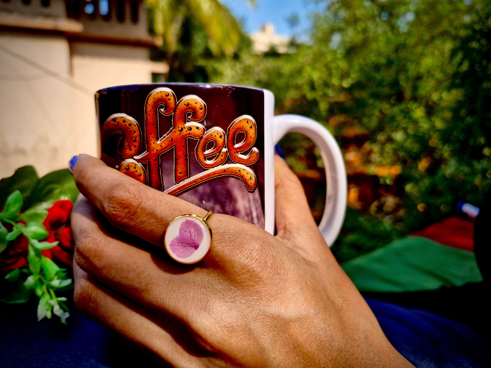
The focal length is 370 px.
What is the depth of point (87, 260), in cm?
14.8
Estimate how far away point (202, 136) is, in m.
0.146
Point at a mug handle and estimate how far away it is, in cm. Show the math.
Location: (330, 165)
Endpoints: (299, 115), (339, 233)
Size in pixels = sqrt((339 - 299)^2 + (233 - 115)^2) = 125 px
Actual size: about 6.9 cm
Depth = focal length * actual size / size in pixels = 370 * 6.9 / 125 = 20.4 cm
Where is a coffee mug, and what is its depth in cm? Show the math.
Location: (211, 147)
Endpoints: (98, 112), (345, 187)
Size in pixels = sqrt((345 - 98)^2 + (187 - 112)^2) = 258 px
Actual size: about 10.3 cm
Depth = focal length * actual size / size in pixels = 370 * 10.3 / 258 = 14.8 cm
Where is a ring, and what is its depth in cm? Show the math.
Location: (188, 238)
Endpoints: (174, 259), (212, 209)
Size in pixels = sqrt((212 - 174)^2 + (259 - 209)^2) = 63 px
Actual size: about 2.3 cm
Depth = focal length * actual size / size in pixels = 370 * 2.3 / 63 = 13.5 cm
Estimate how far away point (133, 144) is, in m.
0.147
